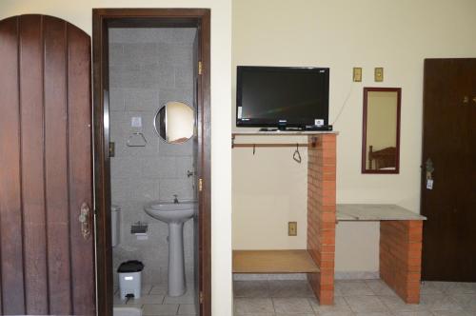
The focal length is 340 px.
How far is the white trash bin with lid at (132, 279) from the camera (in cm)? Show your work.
Edges: (134, 259), (134, 299)
Real size ~ 35.7 cm
Apparent size = 299 - 259 = 40 px
Distance from the camera = focal length * real size / apparent size = 340 * 35.7 / 40 = 303.5 cm
